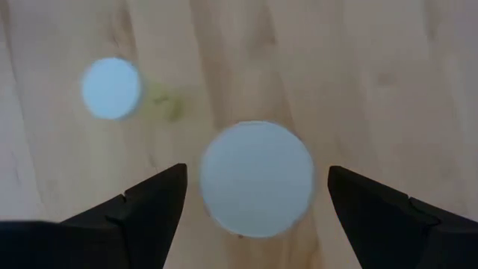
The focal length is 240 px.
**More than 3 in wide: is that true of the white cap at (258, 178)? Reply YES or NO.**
NO

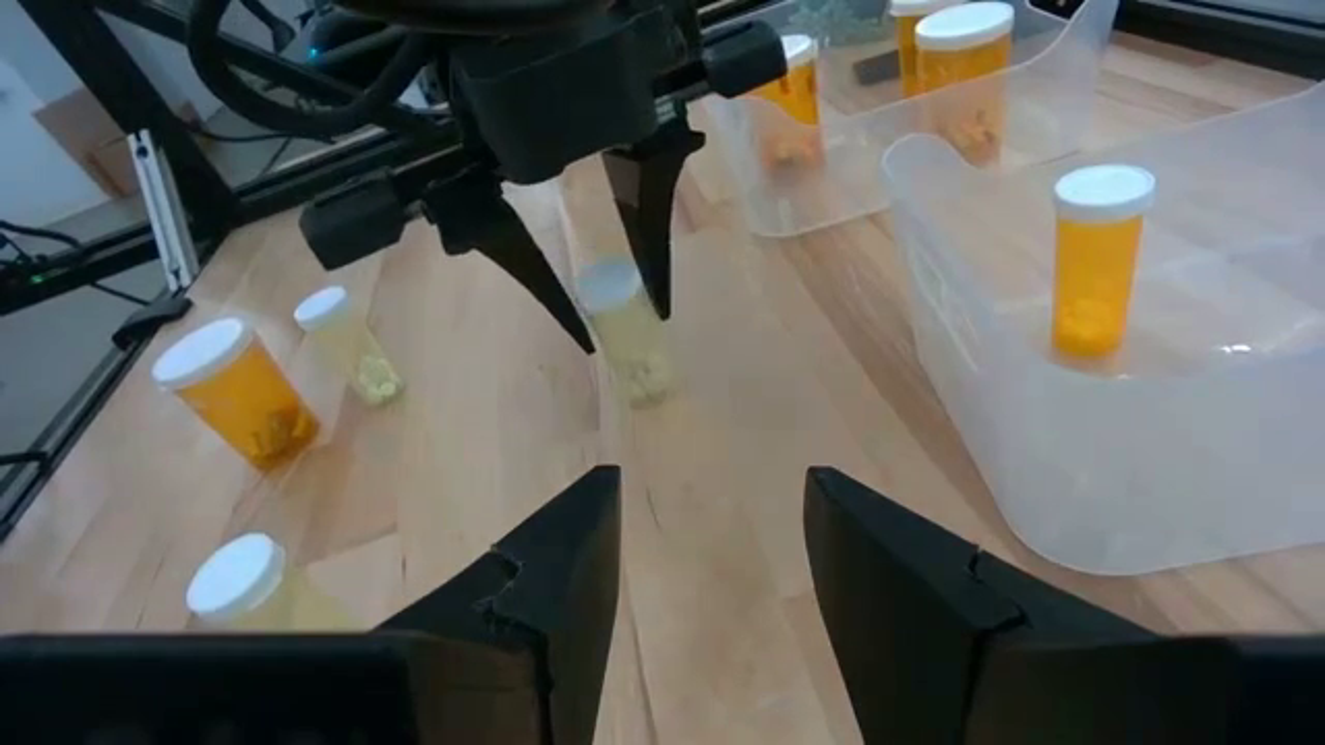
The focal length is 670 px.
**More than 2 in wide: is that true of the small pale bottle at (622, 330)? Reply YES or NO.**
NO

